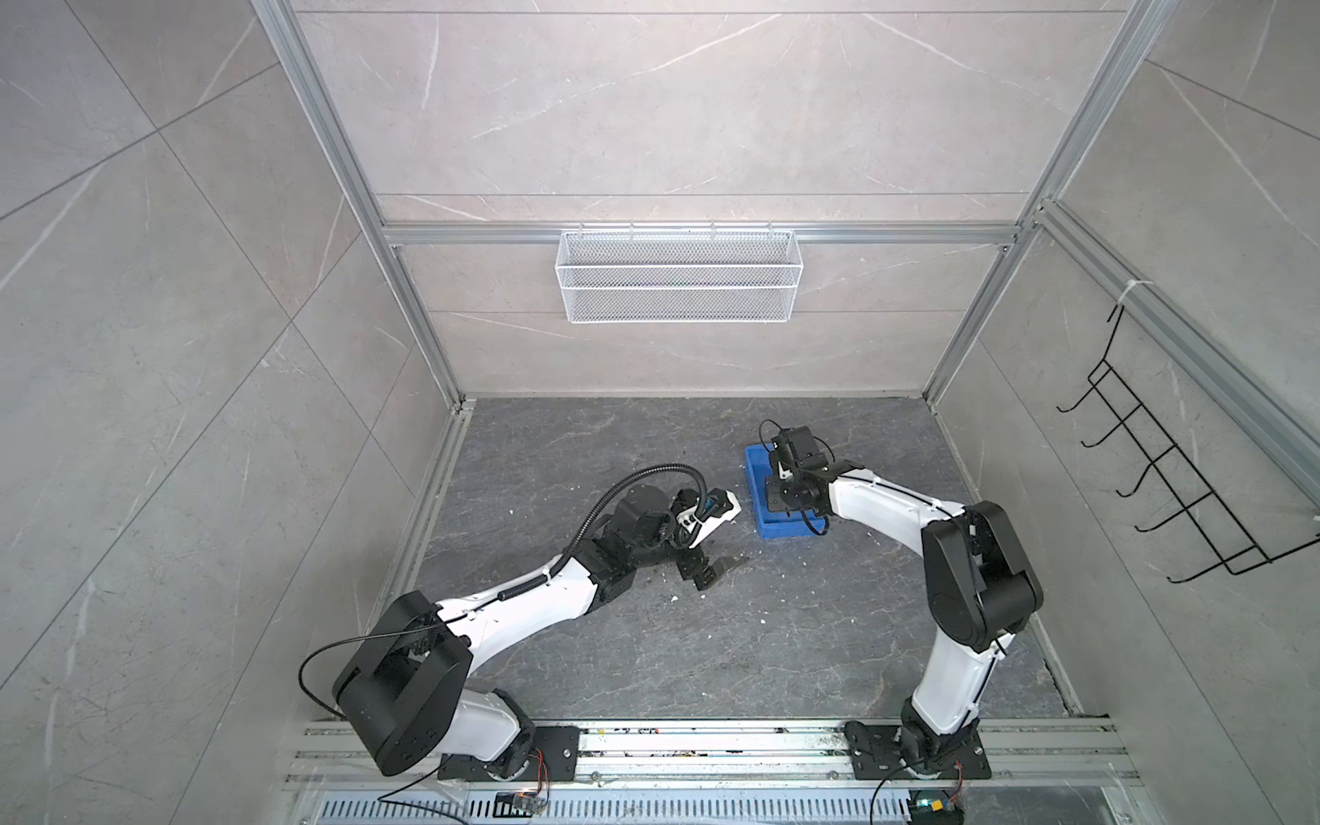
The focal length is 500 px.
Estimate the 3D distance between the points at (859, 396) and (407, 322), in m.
1.057
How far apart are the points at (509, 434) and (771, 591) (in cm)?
67.1
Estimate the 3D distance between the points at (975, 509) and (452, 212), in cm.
96.1
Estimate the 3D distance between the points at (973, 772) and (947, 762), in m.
0.088
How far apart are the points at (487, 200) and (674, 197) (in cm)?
33.9
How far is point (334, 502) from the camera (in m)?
0.841
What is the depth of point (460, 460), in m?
1.115
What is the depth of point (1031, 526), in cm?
96.2
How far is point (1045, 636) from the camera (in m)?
0.918
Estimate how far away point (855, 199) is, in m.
0.905
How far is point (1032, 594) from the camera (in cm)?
51.1
